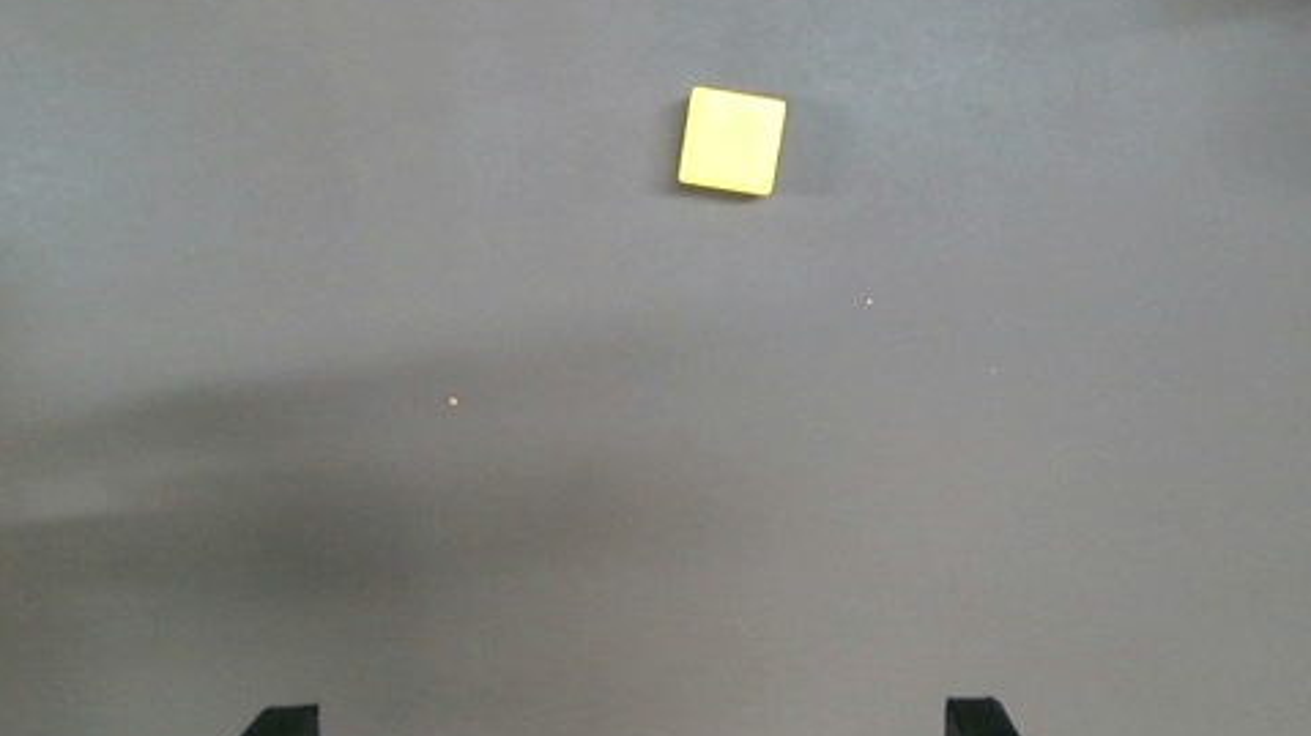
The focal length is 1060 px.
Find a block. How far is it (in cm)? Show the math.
Location: (732, 140)
Edges: (724, 196), (739, 90)
Apparent span = sqrt((739 - 724)^2 + (196 - 90)^2) = 107 px
True span: about 5.4 cm
Depth = focal length * true span / apparent span = 1060 * 5.4 / 107 = 53.5 cm
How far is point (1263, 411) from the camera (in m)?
0.61
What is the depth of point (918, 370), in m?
0.61
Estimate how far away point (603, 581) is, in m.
0.63
